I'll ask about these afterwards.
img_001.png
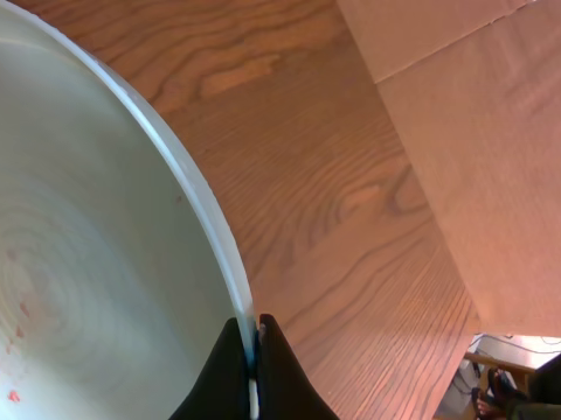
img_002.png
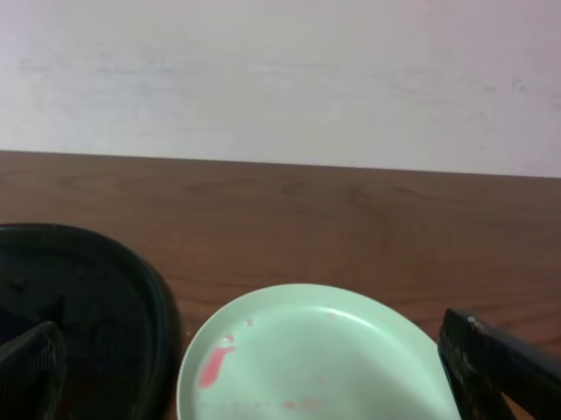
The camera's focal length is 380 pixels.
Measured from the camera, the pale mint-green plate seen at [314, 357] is 296 millimeters away.
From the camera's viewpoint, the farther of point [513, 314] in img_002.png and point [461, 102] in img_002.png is point [461, 102] in img_002.png.
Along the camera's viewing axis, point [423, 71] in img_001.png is 500 millimeters out.
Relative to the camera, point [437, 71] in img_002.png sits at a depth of 558 millimeters.
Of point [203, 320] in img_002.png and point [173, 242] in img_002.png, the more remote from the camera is point [173, 242] in img_002.png.
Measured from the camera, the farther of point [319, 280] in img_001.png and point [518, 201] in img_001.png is point [518, 201] in img_001.png.
